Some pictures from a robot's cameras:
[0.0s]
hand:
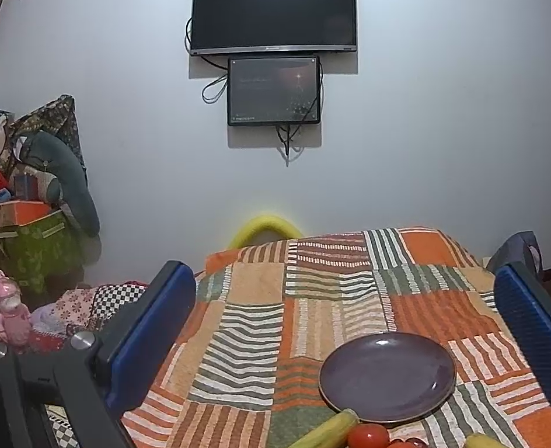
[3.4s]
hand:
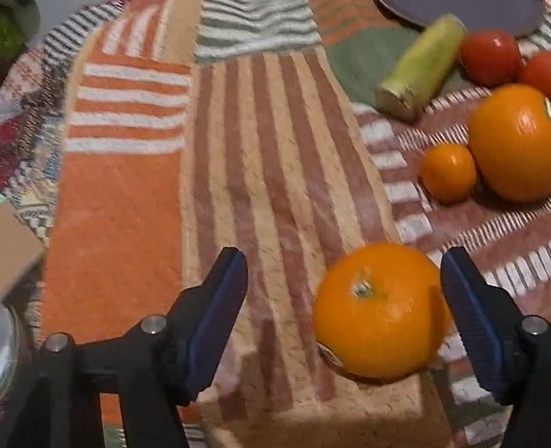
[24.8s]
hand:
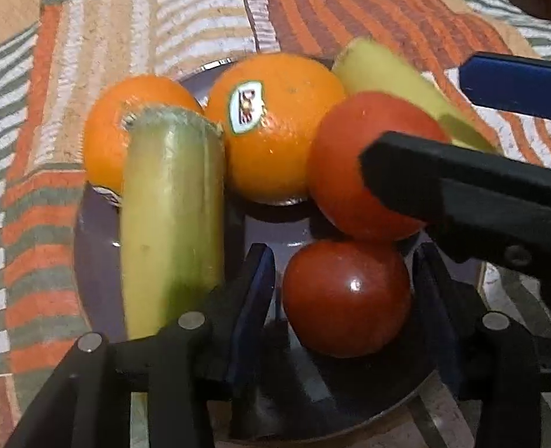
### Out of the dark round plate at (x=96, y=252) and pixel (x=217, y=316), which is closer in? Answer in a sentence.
Of the dark round plate at (x=96, y=252) and pixel (x=217, y=316), the one in front from the camera's view is pixel (x=217, y=316).

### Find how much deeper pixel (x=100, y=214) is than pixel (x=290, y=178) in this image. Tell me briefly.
Depth-wise, pixel (x=100, y=214) exceeds pixel (x=290, y=178) by 2.7 cm.

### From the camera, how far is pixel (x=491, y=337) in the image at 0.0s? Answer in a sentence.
The distance from the camera to pixel (x=491, y=337) in the image at 0.0s is 50.3 cm.

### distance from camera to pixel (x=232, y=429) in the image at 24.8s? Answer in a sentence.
The distance between the camera and pixel (x=232, y=429) in the image at 24.8s comes out to 12.4 cm.

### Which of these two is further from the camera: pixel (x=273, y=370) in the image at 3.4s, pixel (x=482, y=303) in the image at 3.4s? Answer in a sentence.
Looking at pixel (x=273, y=370) in the image at 3.4s and pixel (x=482, y=303) in the image at 3.4s, the one further back is pixel (x=273, y=370) in the image at 3.4s.

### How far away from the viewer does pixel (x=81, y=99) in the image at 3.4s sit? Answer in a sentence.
From the lens, pixel (x=81, y=99) in the image at 3.4s is about 25.3 cm away.

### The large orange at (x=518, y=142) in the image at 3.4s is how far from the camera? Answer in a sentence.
The camera is separated from the large orange at (x=518, y=142) in the image at 3.4s by 14.4 cm.

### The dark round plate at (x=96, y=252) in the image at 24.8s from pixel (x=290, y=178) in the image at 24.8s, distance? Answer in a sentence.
As the crow flies, the dark round plate at (x=96, y=252) in the image at 24.8s to pixel (x=290, y=178) in the image at 24.8s is 10.0 cm.

